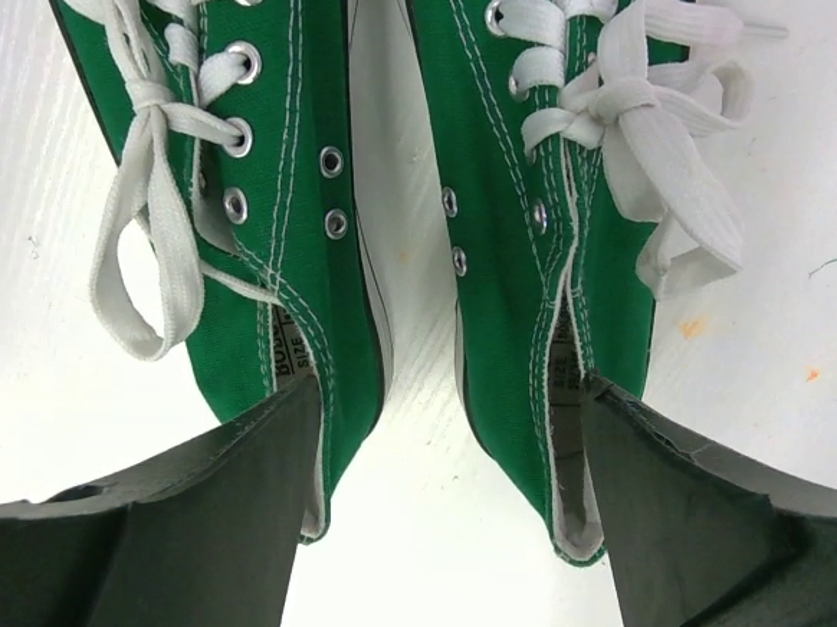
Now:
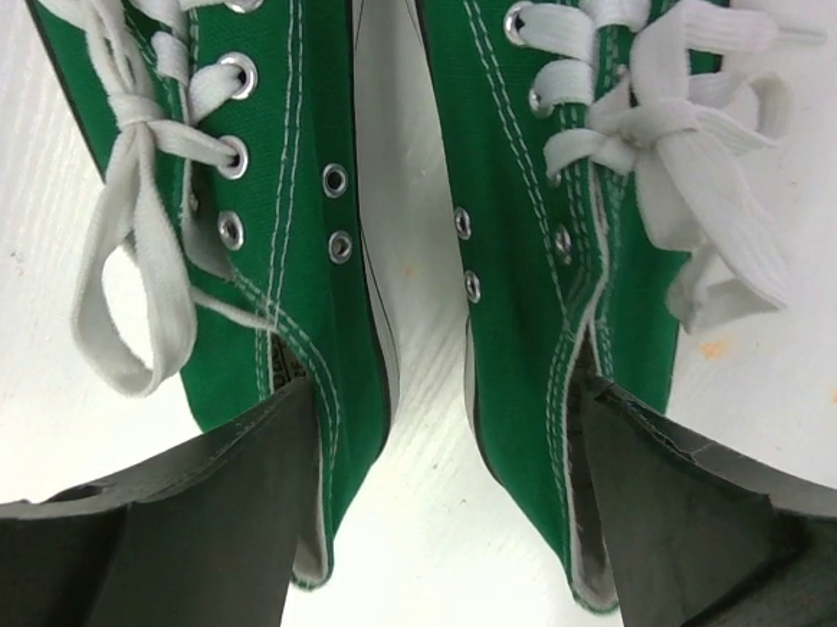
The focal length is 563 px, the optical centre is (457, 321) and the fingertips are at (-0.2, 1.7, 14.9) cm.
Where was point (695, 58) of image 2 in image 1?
[660, 48]
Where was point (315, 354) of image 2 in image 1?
[313, 321]
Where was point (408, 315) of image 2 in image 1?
[401, 298]
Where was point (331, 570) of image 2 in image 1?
[327, 525]
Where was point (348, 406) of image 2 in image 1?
[342, 370]
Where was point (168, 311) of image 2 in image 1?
[179, 278]
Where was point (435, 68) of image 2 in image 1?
[423, 59]
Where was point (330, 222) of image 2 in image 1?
[326, 200]
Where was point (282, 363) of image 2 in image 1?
[282, 339]
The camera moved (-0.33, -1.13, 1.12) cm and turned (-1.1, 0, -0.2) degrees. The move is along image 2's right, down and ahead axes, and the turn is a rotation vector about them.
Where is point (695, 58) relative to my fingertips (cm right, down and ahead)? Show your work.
In image 1: (660, 48)
Lens distortion: small
With the camera's turn undone = (660, 48) rotated by (1.1, 0, 0.2) degrees = (663, 35)
Parallax in x = 663 - 695 = -32 px
Pixels from centre = 663 - 457 = 206 px
Depth = (focal length * move right - pixels from centre * move ahead) / parallax = (563 * (-0.33) - 206 * 1.12) / (-32) = (-185.79 - 230.72) / (-32) = -416.51 / (-32) = 13.0 cm
Right of the camera = (x - centre x) * depth / focal length = (695 - 457) * 13.0 / 563 = 5.5 cm
Down from the camera = (y - centre y) * depth / focal length = (58 - 321) * 13.0 / 563 = -6.1 cm
From the fingertips = (right, down, depth) - fingertips = (5.5, -6.1, 13.0) - (-0.2, 1.7, 14.9) = (5.7, -7.8, -1.9) cm
Between the fingers? no
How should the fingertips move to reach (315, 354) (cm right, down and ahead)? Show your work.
In image 1: (313, 321)
Lens distortion: small
With the camera's turn undone = (313, 321) rotated by (1.1, 0, 0.2) degrees = (313, 310)
Parallax in y = 310 - 354 = -44 px
Pixels from centre = 310 - 321 = -11 px
Depth = (focal length * move down - pixels from centre * move ahead) / parallax = (563 * (-1.13) - (-11) * 1.12) / (-44) = (-636.19 - (-12.32)) / (-44) = -623.87 / (-44) = 14.2 cm
Right of the camera = (x - centre x) * depth / focal length = (315 - 457) * 14.2 / 563 = -3.6 cm
Down from the camera = (y - centre y) * depth / focal length = (354 - 321) * 14.2 / 563 = 0.8 cm
From the fingertips = (right, down, depth) - fingertips = (-3.6, 0.8, 14.2) - (-0.2, 1.7, 14.9) = (-3.4, -0.9, -0.7) cm
Between the fingers? maybe
